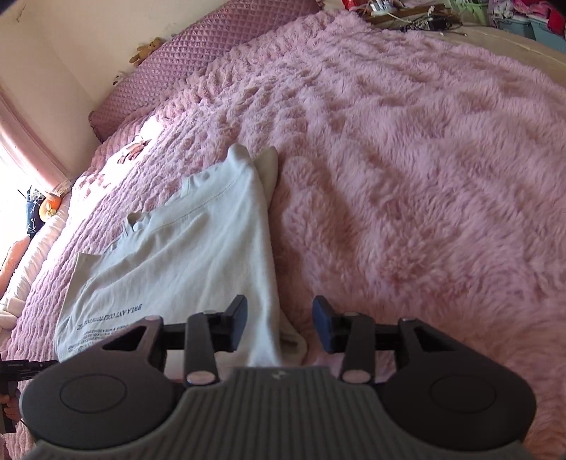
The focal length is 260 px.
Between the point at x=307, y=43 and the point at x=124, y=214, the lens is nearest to the point at x=124, y=214.
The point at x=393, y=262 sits 15 cm from the camera.
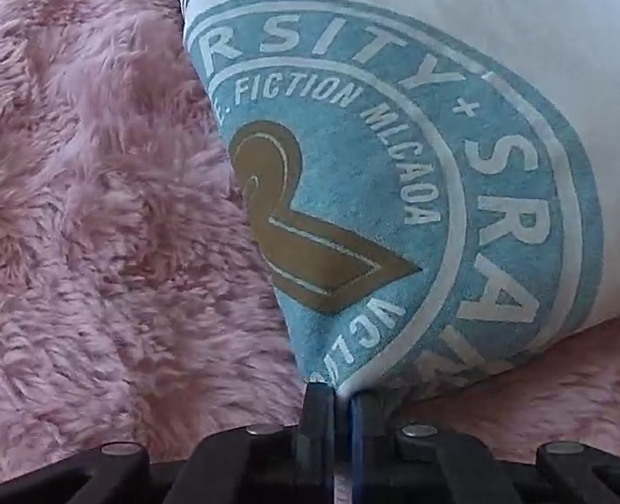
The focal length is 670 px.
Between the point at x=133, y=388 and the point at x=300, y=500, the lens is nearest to the point at x=300, y=500.
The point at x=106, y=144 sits 23 cm from the camera.
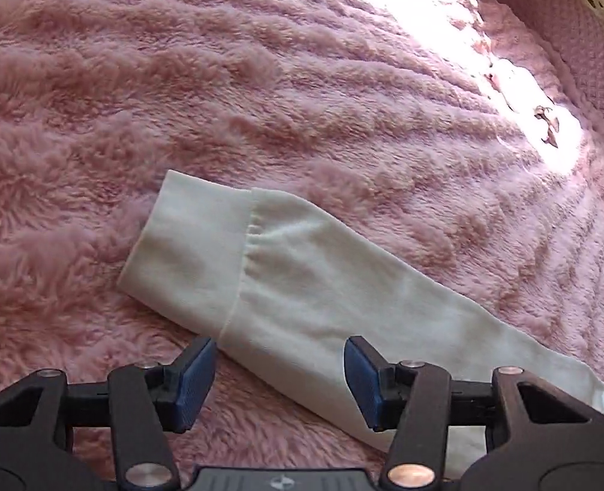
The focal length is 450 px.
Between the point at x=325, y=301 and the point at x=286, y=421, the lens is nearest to the point at x=286, y=421.
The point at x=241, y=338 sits 22 cm from the camera.
